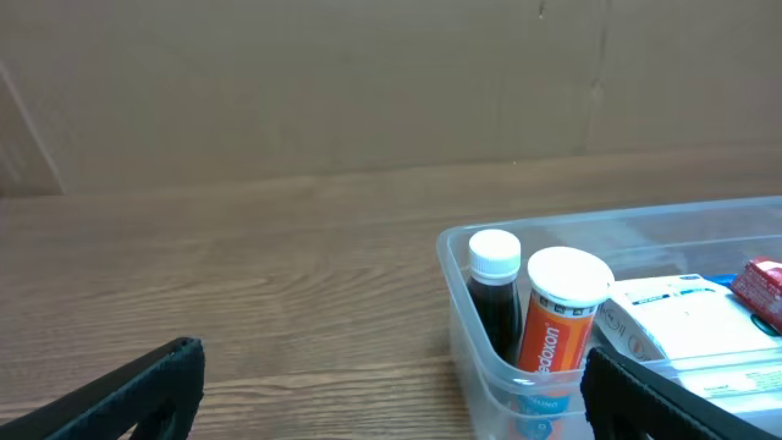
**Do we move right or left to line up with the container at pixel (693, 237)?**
Right, that's it.

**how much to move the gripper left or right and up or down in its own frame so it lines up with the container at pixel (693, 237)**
You'd move 0.228 meters to the right and 0.070 meters down.

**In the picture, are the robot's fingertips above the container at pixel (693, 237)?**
No.

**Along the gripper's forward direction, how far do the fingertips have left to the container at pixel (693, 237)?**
It's 0.192 meters.

